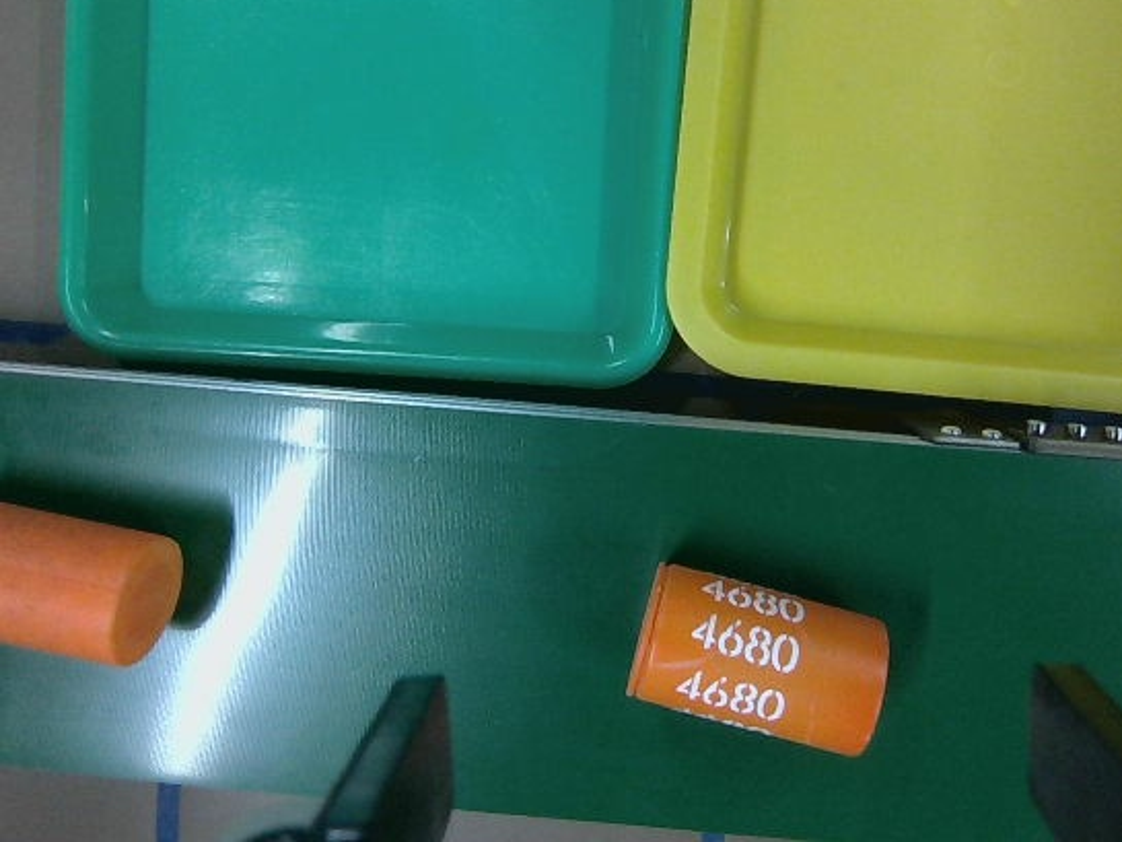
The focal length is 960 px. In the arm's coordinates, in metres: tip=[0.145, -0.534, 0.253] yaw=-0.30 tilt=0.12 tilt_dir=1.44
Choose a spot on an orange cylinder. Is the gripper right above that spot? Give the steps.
Orange cylinder: pixel (744, 655)
Spot straight below the gripper: (709, 510)
Offset right in the image ≈ 0.011 m
Offset up in the image ≈ -0.045 m
Image right, in the arm's axes = (cos(yaw), sin(yaw)) = (cos(-0.30), sin(-0.30)) = (0.955, -0.296)
Image up, in the arm's axes = (-sin(yaw), cos(yaw)) = (0.296, 0.955)
Move = offset right × image right + offset up × image up = 0.011 × (0.955, -0.296) + (-0.045) × (0.296, 0.955) = (-0.003, -0.046) m
Goal = tip + move = (0.145, -0.534) + (-0.003, -0.046) = (0.142, -0.580) m
Distance to move = √((-0.003)² + (-0.046)²) = 0.046 m
Lined up (within 0.02 m)? 0.046 ≥ 0.02, so no
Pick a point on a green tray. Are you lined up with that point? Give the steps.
Green tray: pixel (377, 85)
Spot straight below the gripper: (709, 510)
Offset right in the image ≈ -0.137 m
Offset up in the image ≈ 0.174 m
Image right, in the arm's axes = (cos(yaw), sin(yaw)) = (cos(-0.30), sin(-0.30)) = (0.955, -0.296)
Image up, in the arm's axes = (-sin(yaw), cos(yaw)) = (0.296, 0.955)
Move = offset right × image right + offset up × image up = -0.137 × (0.955, -0.296) + 0.174 × (0.296, 0.955) = (-0.079, 0.207) m
Goal = tip + move = (0.145, -0.534) + (-0.079, 0.207) = (0.066, -0.327) m
Distance to move = √((-0.079)² + 0.207²) = 0.222 m
Lined up (within 0.02 m)? 0.222 ≥ 0.02, so no
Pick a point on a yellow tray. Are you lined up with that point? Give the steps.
Yellow tray: pixel (999, 157)
Spot straight below the gripper: (709, 510)
Offset right in the image ≈ 0.126 m
Offset up in the image ≈ 0.137 m
Image right, in the arm's axes = (cos(yaw), sin(yaw)) = (cos(-0.30), sin(-0.30)) = (0.955, -0.296)
Image up, in the arm's axes = (-sin(yaw), cos(yaw)) = (0.296, 0.955)
Move = offset right × image right + offset up × image up = 0.126 × (0.955, -0.296) + 0.137 × (0.296, 0.955) = (0.161, 0.094) m
Goal = tip + move = (0.145, -0.534) + (0.161, 0.094) = (0.306, -0.440) m
Distance to move = √(0.161² + 0.094²) = 0.186 m
Lined up (within 0.02 m)? 0.186 ≥ 0.02, so no
